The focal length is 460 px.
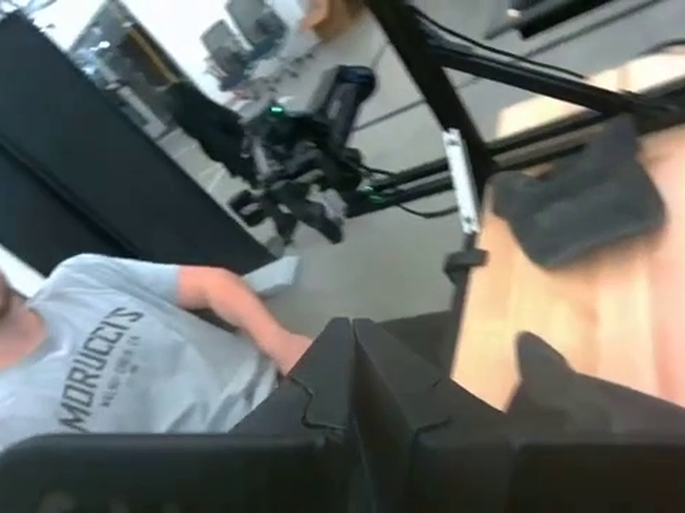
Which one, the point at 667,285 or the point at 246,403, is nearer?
the point at 667,285

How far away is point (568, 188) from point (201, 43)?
5221 millimetres

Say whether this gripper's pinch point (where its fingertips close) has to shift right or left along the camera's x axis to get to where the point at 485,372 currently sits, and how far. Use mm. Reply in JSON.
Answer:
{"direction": "right", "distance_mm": 157}

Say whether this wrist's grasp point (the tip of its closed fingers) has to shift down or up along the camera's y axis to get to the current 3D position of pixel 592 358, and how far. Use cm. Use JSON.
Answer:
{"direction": "down", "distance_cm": 8.1}

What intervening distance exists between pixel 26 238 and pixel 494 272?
5.926 feet

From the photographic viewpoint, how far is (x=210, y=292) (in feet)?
3.443

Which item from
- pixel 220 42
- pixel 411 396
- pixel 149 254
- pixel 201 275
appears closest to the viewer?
pixel 411 396

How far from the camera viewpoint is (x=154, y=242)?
2089mm

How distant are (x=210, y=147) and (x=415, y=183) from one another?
1.704 metres

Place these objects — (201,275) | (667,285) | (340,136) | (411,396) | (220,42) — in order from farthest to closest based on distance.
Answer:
(220,42)
(201,275)
(340,136)
(667,285)
(411,396)

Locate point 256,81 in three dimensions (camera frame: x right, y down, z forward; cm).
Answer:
(-96.4, -193.9, 507.4)

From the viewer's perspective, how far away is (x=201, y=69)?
494.8 centimetres

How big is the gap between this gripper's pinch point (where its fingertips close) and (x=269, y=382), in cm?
87.5

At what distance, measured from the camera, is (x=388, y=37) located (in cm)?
60.2

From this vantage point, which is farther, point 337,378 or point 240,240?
point 240,240

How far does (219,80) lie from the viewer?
4.967m

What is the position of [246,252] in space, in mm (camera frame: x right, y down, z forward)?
(-534, -19, 2517)

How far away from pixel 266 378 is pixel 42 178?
4.760 feet

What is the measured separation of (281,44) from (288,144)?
5.053 metres

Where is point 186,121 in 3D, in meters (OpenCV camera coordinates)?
(-0.778, -0.670, 2.244)

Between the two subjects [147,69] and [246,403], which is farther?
[147,69]

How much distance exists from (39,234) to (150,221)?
472mm

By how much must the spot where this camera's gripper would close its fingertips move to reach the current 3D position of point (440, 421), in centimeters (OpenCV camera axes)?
(1.0, 0.2, -4.8)

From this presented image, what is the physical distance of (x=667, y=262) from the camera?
490 millimetres

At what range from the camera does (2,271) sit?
0.816 meters

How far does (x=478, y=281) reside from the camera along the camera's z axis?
62.0 cm

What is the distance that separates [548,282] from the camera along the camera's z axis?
55.6 centimetres
